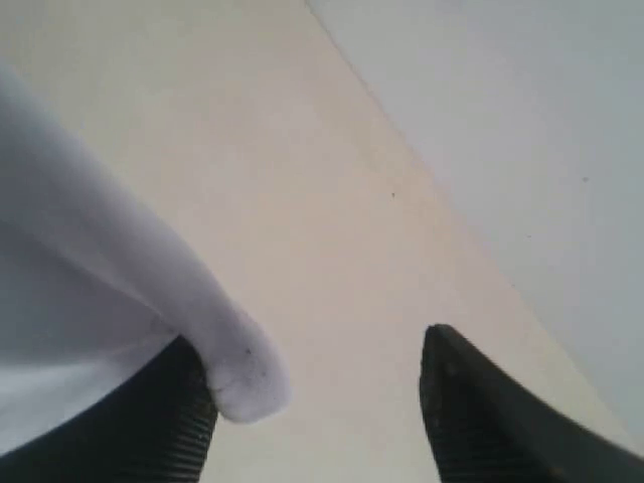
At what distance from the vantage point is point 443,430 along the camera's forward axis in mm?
103

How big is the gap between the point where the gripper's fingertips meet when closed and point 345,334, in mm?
130

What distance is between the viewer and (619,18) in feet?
0.67

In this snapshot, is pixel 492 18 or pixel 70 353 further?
pixel 492 18

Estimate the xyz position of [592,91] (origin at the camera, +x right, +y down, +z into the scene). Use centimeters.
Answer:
(12.4, -5.9, 22.9)

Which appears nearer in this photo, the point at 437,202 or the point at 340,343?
the point at 340,343

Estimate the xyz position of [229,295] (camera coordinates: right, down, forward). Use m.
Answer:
(-0.038, 0.032, 0.210)

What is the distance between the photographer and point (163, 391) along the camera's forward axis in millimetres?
84

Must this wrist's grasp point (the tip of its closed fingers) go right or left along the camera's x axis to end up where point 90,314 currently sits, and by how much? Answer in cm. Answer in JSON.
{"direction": "left", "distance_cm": 7.7}

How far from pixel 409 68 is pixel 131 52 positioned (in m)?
0.14

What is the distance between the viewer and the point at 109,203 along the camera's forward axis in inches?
7.20

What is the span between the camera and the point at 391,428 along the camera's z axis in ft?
0.82

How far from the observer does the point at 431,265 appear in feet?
1.00

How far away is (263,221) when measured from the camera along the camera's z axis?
231mm

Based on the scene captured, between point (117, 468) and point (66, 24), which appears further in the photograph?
point (66, 24)

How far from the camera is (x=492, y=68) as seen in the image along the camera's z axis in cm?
24.5

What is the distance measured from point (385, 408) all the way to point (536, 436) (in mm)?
190

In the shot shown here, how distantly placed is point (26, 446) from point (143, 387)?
2.0 centimetres

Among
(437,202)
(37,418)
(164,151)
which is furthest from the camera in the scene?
(437,202)

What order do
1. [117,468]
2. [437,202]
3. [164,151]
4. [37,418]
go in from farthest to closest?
1. [437,202]
2. [164,151]
3. [37,418]
4. [117,468]

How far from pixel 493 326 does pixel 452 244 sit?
0.205 feet

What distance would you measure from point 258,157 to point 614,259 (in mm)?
212

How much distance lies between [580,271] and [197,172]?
237 mm

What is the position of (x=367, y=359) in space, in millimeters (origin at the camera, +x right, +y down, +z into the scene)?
(24, 71, 252)

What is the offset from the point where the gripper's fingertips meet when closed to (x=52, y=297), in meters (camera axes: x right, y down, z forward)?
(-0.086, -0.007, 0.042)

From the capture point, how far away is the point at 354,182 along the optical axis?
0.28 meters

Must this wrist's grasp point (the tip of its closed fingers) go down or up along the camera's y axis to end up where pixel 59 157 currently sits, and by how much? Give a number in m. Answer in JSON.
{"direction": "up", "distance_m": 0.054}
